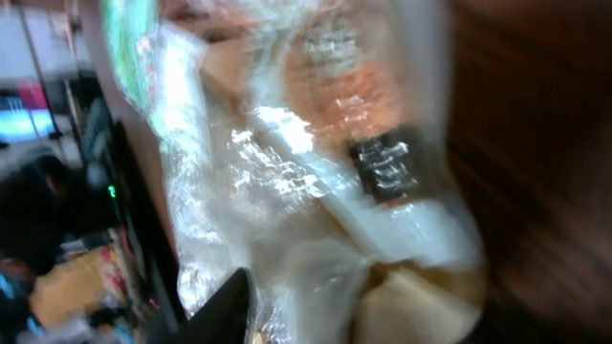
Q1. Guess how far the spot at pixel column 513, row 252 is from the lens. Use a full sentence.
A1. The camera sees the spot at pixel column 513, row 252 at a depth of 2.4 inches.

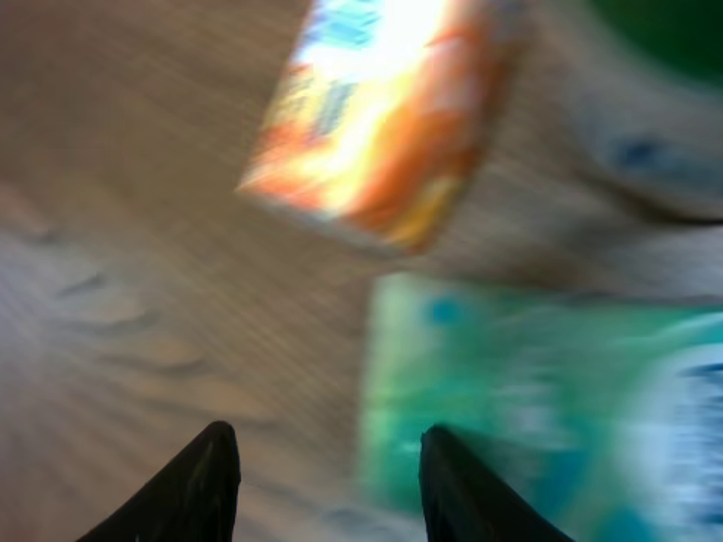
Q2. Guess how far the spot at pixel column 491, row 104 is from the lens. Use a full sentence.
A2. The camera sees the spot at pixel column 491, row 104 at a depth of 5.2 inches.

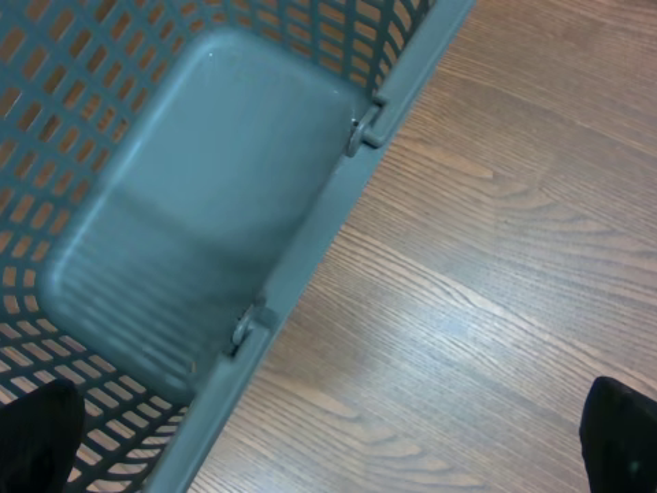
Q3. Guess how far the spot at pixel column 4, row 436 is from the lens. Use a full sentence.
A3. The camera sees the spot at pixel column 4, row 436 at a depth of 2.9 inches.

